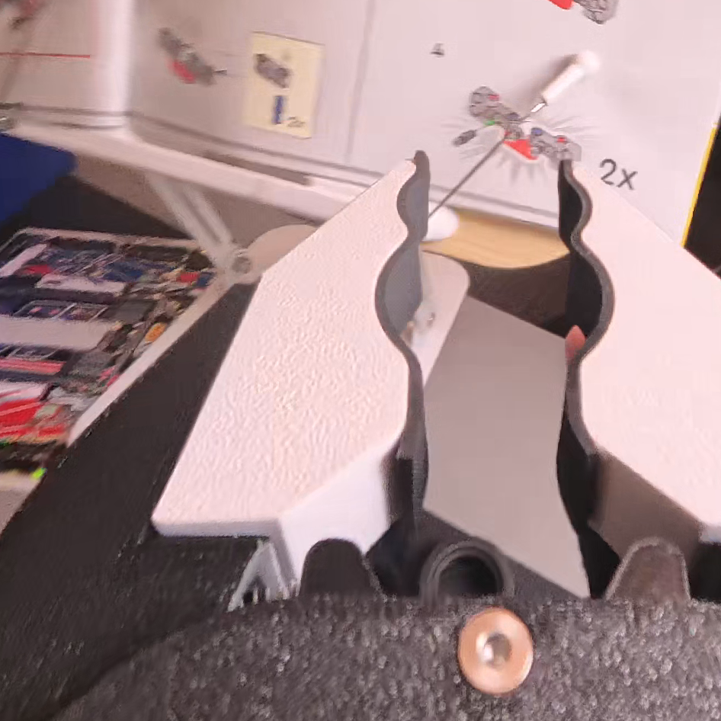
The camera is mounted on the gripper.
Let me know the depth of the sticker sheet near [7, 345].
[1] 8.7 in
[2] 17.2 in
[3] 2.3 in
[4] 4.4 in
[2]

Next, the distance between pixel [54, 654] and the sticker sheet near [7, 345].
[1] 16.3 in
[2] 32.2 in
[1]

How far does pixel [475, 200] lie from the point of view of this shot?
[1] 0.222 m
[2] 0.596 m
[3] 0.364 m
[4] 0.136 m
[1]

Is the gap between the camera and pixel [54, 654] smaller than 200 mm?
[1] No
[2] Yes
[2]

